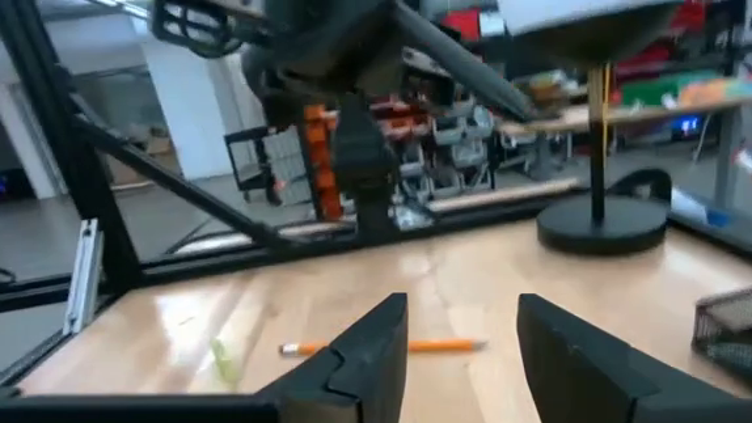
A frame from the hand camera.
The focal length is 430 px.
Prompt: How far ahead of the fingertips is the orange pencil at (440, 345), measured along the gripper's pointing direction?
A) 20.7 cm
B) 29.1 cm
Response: A)

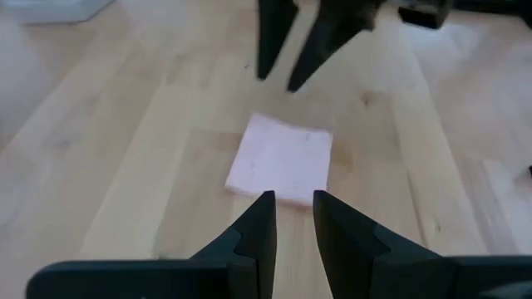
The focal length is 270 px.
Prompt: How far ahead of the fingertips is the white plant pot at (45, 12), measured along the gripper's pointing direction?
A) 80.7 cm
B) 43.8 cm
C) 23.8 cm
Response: C)

